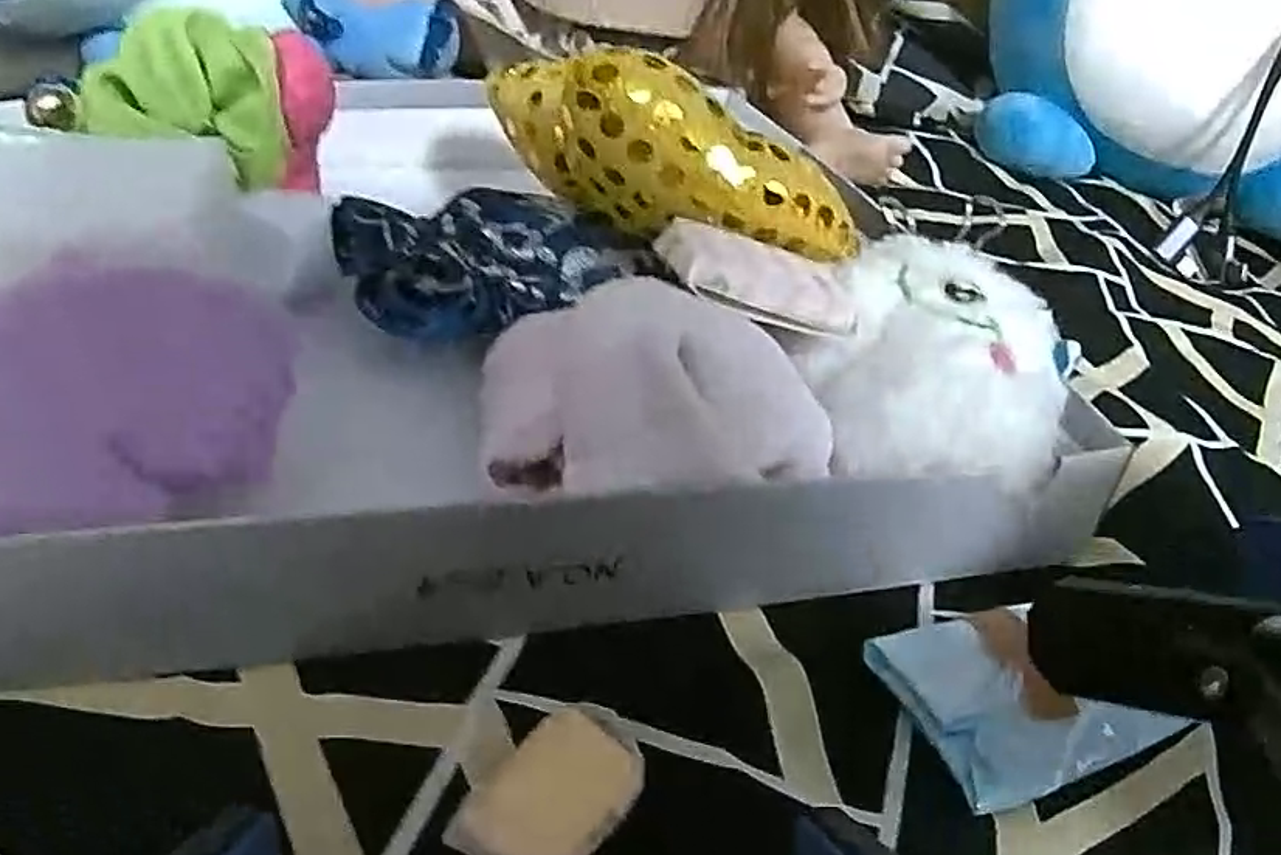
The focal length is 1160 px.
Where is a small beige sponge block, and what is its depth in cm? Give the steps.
Pixel: (545, 812)
Edges: (506, 762), (603, 842)
Apparent size = sqrt((603 - 506)^2 + (842 - 762)^2) = 126 px
Real size: about 2.0 cm
Depth = focal length * real size / apparent size = 1160 * 2.0 / 126 = 18.4 cm
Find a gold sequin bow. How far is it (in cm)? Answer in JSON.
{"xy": [675, 149], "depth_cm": 25.1}
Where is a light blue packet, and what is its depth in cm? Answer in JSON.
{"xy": [1002, 711], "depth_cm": 20.3}
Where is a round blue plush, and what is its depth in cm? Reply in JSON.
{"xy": [1174, 19], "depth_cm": 43.6}
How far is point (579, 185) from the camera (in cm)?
27.9
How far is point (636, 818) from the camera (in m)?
0.19
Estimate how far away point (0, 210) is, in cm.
21.8
